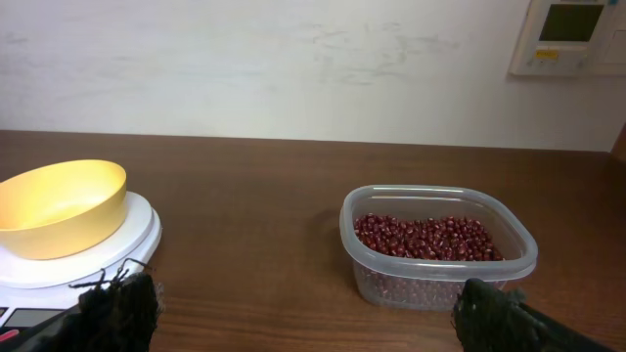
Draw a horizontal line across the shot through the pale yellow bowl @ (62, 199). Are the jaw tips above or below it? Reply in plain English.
In the shot, the jaw tips are below the pale yellow bowl @ (62, 199).
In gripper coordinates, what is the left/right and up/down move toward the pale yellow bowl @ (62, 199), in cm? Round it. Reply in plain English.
In gripper coordinates, pointing the fingers straight at the pale yellow bowl @ (62, 199) calls for a shift of 27 cm left and 10 cm down.
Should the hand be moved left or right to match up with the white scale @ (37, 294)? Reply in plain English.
In this image, the white scale @ (37, 294) sits on the gripper's left.
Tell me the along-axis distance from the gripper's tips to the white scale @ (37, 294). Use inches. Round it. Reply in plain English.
Looking down the gripper's axis, the fingertips are behind the white scale @ (37, 294) by 5 in.
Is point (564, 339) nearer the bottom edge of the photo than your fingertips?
Yes.
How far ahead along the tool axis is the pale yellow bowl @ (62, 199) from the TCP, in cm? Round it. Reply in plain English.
Projected onto the approach axis, the distance from the fingertips to the pale yellow bowl @ (62, 199) comes to 23 cm.
